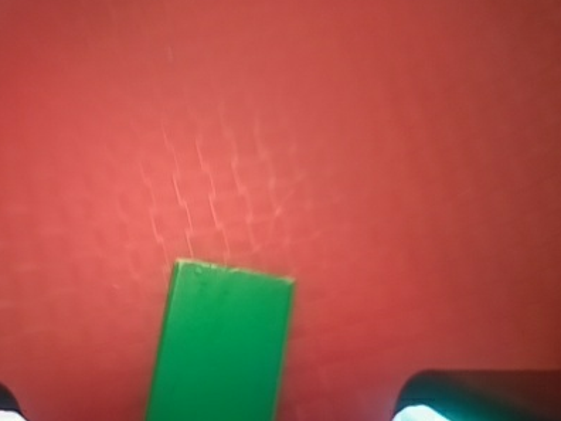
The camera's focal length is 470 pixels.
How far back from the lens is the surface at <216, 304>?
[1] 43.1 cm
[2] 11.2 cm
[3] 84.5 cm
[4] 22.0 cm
[2]
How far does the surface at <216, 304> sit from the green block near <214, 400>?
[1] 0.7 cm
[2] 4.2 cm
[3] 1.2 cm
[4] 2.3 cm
[4]
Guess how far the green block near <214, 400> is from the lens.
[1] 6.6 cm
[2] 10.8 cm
[2]
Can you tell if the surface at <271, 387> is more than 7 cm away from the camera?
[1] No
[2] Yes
[2]
